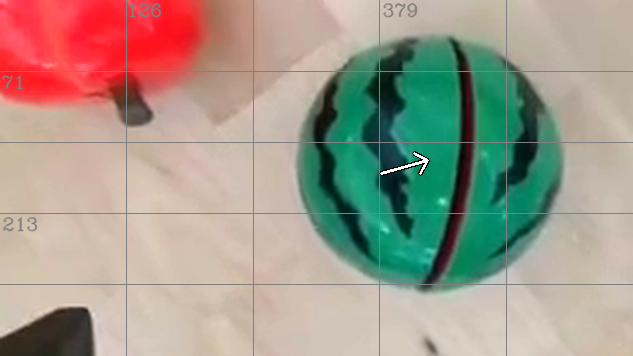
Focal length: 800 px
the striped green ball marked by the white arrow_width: 0.056m.
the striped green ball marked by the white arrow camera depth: 0.166m.
